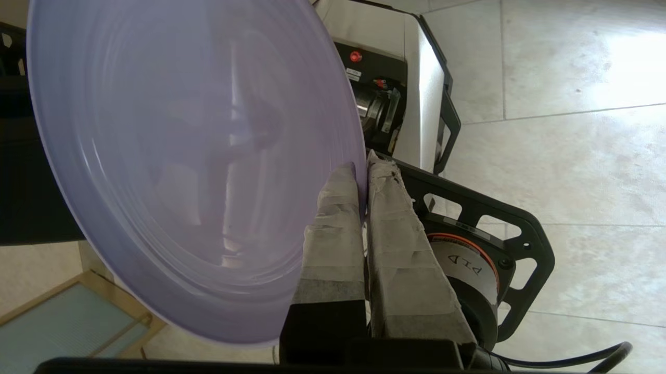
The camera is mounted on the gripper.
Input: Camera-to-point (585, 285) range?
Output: around 1026 mm
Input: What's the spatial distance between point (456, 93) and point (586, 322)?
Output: around 841 mm
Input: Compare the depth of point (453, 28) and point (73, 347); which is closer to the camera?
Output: point (453, 28)
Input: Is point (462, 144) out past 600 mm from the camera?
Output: yes
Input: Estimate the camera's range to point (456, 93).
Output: around 988 mm
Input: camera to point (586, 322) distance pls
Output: around 1061 mm
